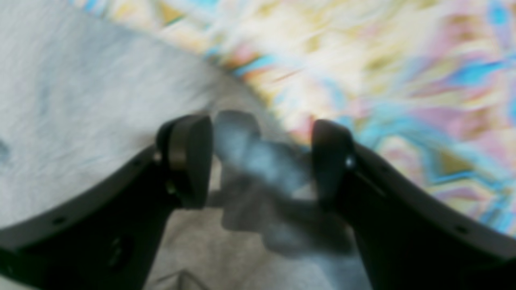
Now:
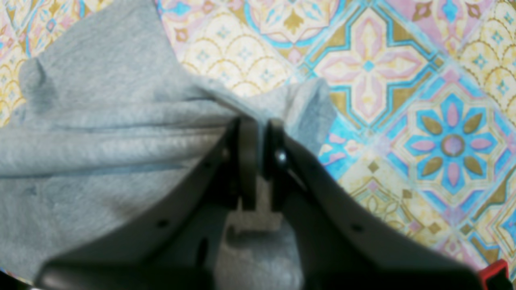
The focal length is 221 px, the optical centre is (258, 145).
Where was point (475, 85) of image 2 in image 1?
out of view
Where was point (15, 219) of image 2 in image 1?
out of view
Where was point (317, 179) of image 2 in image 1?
on the gripper
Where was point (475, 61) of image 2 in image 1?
out of view
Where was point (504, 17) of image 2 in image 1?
out of view
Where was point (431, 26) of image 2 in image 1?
[504, 141]
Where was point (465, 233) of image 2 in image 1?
out of view
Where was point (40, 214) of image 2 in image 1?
out of view
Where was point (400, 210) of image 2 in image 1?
out of view
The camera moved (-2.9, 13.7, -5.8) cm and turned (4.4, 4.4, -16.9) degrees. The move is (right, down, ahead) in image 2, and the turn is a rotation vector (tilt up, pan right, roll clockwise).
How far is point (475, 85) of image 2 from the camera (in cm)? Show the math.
Match in image 1: out of view, so can't triangulate
Estimated depth ≈ 17.2 cm
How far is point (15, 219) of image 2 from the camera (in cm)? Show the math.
Match in image 1: out of view, so can't triangulate
Estimated depth ≈ 19.8 cm
